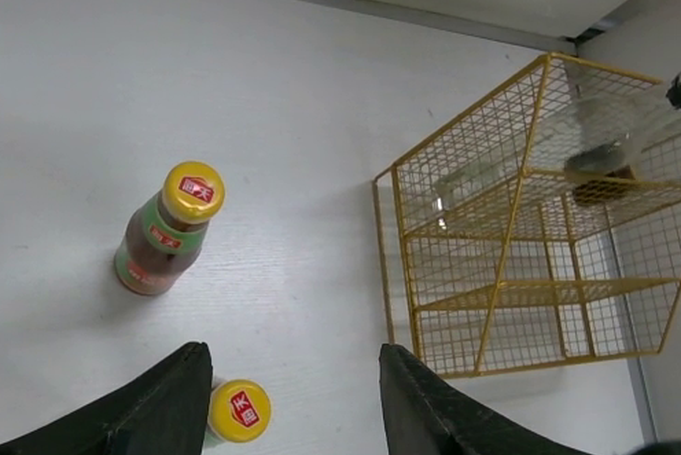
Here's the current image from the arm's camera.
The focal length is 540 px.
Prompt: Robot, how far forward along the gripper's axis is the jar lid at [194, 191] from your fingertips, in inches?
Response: 5.8 in

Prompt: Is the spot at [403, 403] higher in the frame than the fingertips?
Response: no

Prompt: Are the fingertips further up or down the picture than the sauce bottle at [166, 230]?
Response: down

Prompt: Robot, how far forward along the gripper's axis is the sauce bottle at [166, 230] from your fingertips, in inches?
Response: 5.9 in

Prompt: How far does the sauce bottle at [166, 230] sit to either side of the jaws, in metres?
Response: 0.082 m left

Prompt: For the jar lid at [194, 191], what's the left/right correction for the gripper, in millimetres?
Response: 60 mm left

